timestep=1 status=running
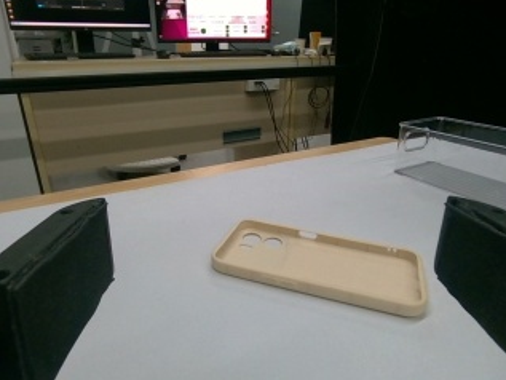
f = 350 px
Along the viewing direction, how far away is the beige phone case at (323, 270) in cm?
29.5 cm
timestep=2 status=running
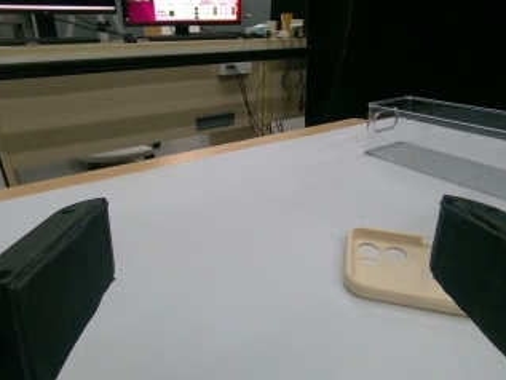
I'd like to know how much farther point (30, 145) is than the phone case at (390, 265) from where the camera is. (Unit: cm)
99.3 cm
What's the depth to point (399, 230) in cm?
32.6 cm
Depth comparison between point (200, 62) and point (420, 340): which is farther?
Point (200, 62)
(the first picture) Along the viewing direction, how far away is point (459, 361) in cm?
21.2 cm
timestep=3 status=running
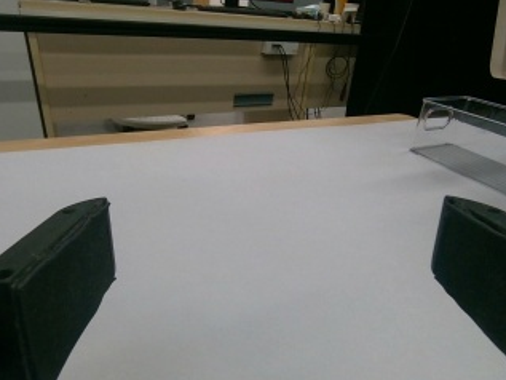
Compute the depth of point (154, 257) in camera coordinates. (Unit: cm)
24.5 cm
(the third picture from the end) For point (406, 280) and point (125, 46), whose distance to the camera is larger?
Point (125, 46)
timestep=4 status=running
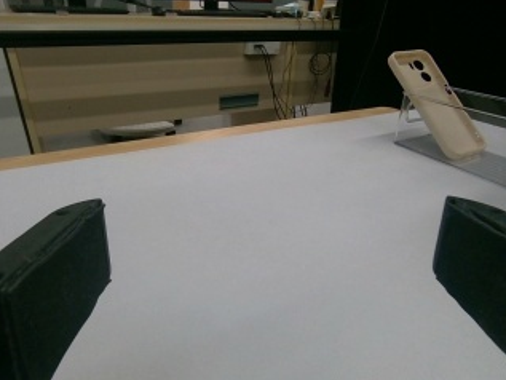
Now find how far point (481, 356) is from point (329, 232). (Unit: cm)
13.1 cm
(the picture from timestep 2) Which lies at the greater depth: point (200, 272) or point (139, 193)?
Point (139, 193)
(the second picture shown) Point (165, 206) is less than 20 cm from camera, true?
Nope
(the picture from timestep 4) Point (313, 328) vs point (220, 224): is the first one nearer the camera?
Yep
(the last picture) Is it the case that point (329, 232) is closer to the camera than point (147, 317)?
Nope
